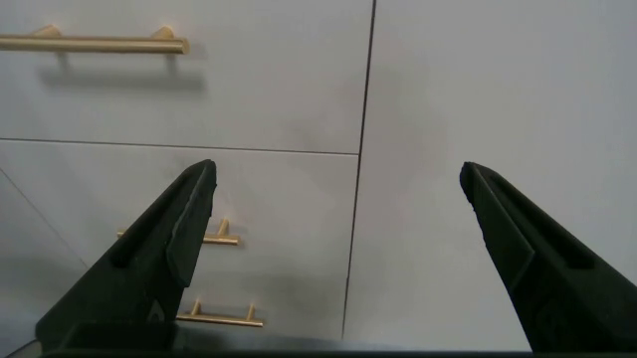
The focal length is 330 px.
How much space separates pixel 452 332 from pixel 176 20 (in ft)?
1.863

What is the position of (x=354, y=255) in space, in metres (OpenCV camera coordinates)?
(0.045, 0.090, 0.379)

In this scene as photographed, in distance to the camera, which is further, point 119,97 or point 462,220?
point 462,220

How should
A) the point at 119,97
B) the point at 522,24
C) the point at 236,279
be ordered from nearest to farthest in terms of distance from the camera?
the point at 522,24
the point at 119,97
the point at 236,279

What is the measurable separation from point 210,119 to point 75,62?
101 millimetres

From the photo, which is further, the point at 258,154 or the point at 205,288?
the point at 205,288

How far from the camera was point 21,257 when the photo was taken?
0.447 meters

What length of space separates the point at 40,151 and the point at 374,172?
1.011 ft

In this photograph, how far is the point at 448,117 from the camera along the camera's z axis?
0.245 metres

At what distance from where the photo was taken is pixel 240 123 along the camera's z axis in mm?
261

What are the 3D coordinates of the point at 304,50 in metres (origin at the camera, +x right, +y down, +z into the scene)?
(-0.008, -0.085, 0.216)

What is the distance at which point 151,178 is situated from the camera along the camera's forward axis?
0.313m

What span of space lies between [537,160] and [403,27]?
167 millimetres

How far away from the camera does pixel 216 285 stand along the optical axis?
0.454 m

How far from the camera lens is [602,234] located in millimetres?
335

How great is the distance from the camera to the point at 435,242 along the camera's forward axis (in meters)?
0.355

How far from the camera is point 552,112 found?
236 millimetres

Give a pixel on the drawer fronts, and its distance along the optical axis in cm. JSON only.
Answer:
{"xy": [179, 109], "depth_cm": 25.6}
